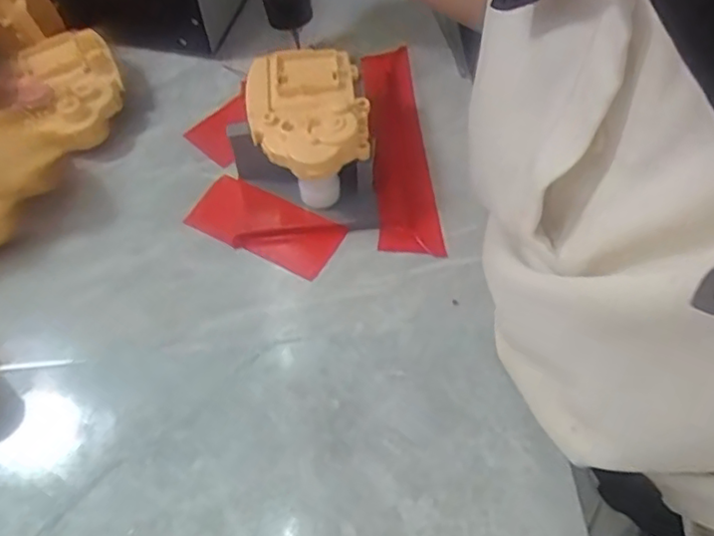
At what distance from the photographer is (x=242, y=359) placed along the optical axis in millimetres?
381

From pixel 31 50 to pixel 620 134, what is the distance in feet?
1.423

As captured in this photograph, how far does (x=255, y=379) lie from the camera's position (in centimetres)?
37.5

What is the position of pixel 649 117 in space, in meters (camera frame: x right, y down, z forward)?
(0.091, -0.047, 0.198)

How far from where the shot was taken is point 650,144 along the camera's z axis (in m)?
0.202

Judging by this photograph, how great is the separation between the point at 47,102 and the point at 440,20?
306 mm

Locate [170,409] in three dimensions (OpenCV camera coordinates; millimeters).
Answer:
(-104, 80, 367)

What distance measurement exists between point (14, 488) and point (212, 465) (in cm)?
10.4

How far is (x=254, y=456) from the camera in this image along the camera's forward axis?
1.145 feet

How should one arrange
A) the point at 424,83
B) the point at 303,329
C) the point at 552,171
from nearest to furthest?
1. the point at 552,171
2. the point at 303,329
3. the point at 424,83

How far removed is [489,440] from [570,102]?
0.194 metres

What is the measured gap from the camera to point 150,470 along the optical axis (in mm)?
347

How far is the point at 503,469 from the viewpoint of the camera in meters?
0.338

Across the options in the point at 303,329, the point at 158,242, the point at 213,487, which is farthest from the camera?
the point at 158,242

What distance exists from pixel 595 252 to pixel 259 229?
249mm

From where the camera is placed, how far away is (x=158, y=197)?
451 mm

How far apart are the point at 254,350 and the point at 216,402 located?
0.037m

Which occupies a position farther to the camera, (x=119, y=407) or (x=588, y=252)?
(x=119, y=407)

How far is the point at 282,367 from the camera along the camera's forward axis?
378 mm

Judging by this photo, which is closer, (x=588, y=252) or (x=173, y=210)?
(x=588, y=252)

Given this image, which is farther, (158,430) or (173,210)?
(173,210)

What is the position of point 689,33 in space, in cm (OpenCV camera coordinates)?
(8.3, -5.9, 15.9)

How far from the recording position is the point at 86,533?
334 mm
